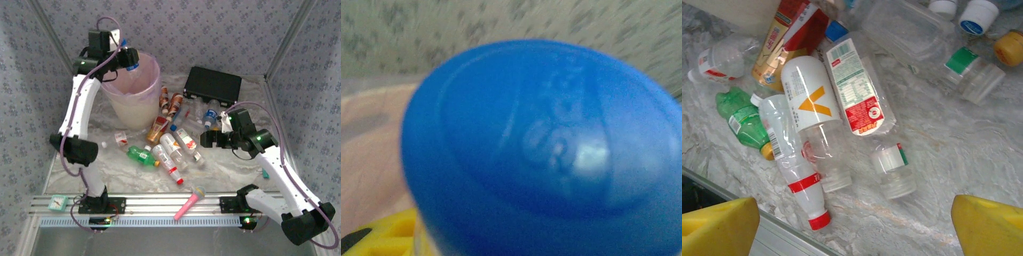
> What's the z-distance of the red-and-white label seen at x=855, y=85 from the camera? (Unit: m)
approx. 0.244 meters
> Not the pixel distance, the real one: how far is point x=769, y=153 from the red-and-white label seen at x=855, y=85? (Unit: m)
approx. 0.179 meters
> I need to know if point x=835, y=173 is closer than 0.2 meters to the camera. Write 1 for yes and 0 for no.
0
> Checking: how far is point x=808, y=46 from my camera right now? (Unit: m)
approx. 0.322 meters
